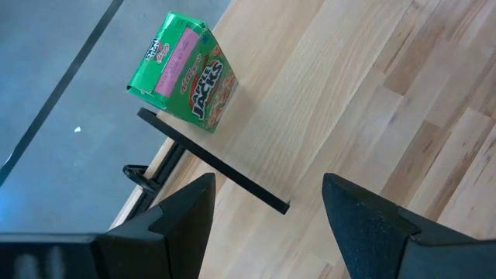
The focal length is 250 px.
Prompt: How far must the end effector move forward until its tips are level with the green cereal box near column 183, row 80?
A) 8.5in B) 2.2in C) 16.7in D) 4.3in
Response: D

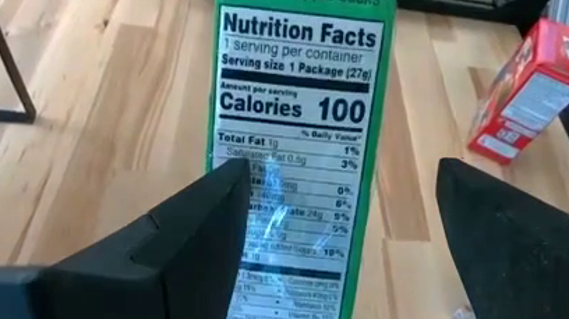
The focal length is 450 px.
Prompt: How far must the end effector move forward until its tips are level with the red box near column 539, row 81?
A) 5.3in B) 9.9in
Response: B

